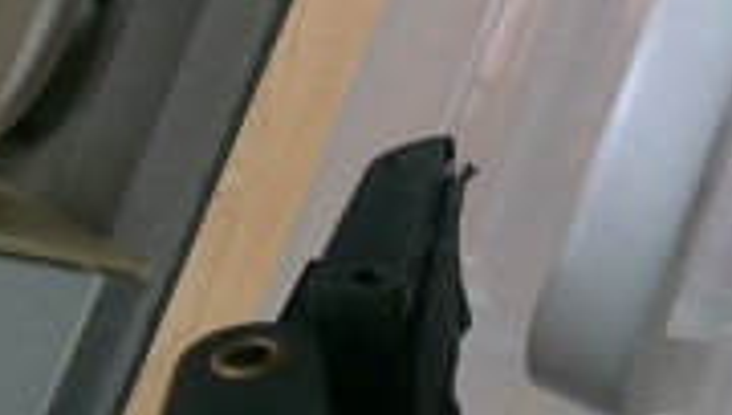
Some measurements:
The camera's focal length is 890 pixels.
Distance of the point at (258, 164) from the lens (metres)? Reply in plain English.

The distance between the lens and the point at (258, 164) is 0.50 metres.

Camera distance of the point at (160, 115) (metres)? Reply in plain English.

The point at (160, 115) is at a depth of 1.65 metres.

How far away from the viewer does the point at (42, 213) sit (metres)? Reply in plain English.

From the viewpoint of this photo, the point at (42, 213) is 1.71 metres away.

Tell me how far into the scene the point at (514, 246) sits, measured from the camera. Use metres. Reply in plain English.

Seen from the camera, the point at (514, 246) lies at a depth of 0.37 metres.

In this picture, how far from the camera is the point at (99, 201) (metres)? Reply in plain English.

The image puts the point at (99, 201) at a depth of 1.71 metres.

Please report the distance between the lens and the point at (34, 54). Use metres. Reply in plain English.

In this image, the depth of the point at (34, 54) is roughly 1.80 metres.

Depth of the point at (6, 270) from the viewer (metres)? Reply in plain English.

In this image, the depth of the point at (6, 270) is roughly 1.42 metres.

